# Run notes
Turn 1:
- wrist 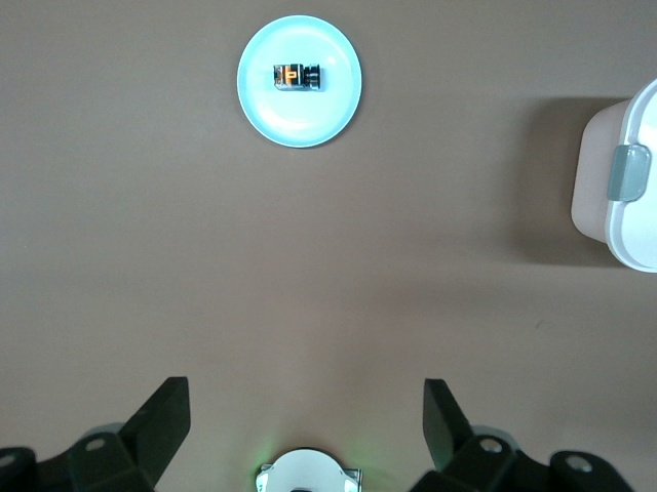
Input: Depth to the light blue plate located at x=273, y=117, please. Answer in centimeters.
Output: 60.7 cm
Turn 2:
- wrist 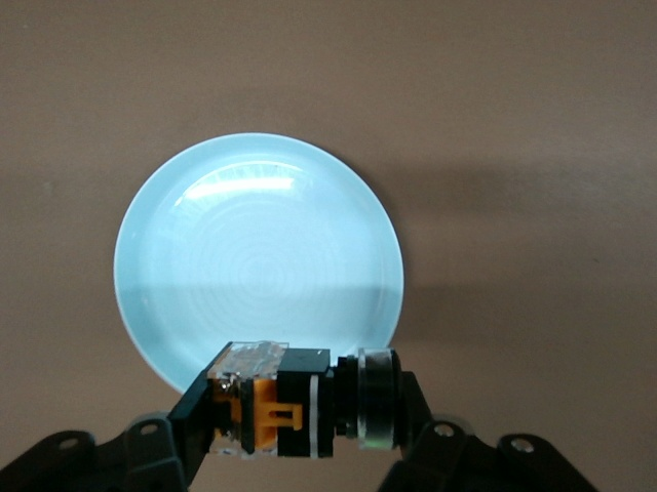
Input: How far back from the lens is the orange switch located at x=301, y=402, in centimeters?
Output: 12.8 cm
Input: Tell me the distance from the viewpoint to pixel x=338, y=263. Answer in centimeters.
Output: 25.8 cm
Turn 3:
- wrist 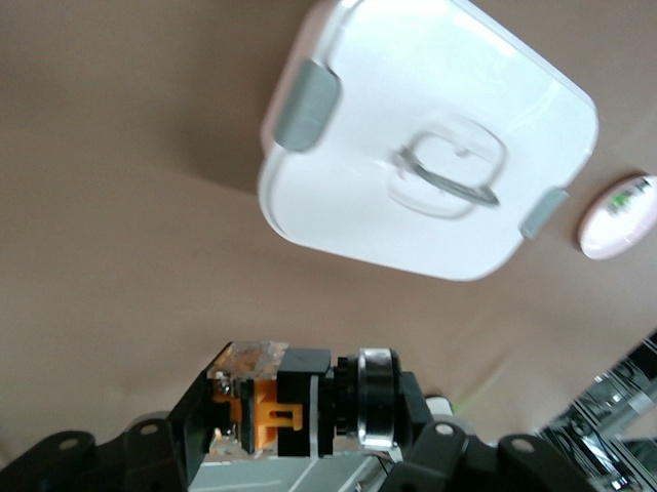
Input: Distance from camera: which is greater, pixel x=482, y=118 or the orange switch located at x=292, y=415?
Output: pixel x=482, y=118
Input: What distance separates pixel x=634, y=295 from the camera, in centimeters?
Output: 102.0 cm
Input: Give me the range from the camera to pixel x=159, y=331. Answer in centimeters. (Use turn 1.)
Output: 69.4 cm
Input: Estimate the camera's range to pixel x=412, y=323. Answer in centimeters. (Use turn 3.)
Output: 77.2 cm
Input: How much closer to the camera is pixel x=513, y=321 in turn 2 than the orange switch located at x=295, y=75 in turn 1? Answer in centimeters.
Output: 29.9 cm
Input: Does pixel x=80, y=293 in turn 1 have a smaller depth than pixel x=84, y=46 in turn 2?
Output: no
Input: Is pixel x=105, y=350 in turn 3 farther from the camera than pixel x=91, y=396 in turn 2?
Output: yes
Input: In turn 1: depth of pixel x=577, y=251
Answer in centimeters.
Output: 63.7 cm
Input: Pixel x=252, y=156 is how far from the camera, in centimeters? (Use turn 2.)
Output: 24.6 cm
